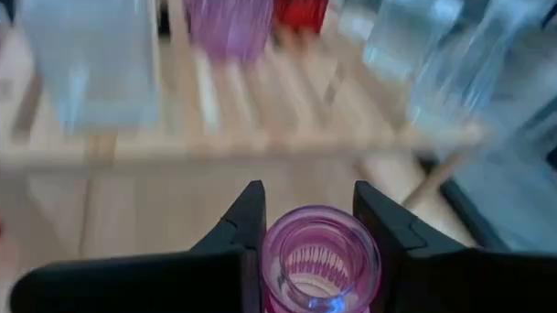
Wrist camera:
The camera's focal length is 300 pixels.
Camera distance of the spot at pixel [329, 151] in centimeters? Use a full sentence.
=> The camera sees the spot at pixel [329, 151] at a depth of 23.0cm.
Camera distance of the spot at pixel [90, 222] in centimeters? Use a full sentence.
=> The camera sees the spot at pixel [90, 222] at a depth of 30.0cm.
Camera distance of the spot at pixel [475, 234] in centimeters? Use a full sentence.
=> The camera sees the spot at pixel [475, 234] at a depth of 42.5cm.
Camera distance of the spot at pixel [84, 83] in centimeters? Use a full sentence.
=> The camera sees the spot at pixel [84, 83] at a depth of 16.4cm.
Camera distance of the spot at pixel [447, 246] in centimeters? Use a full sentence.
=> The camera sees the spot at pixel [447, 246] at a depth of 6.2cm.
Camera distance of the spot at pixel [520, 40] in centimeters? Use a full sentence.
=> The camera sees the spot at pixel [520, 40] at a depth of 22.5cm.
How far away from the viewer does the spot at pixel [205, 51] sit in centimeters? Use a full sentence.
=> The spot at pixel [205, 51] is at a depth of 25.8cm.
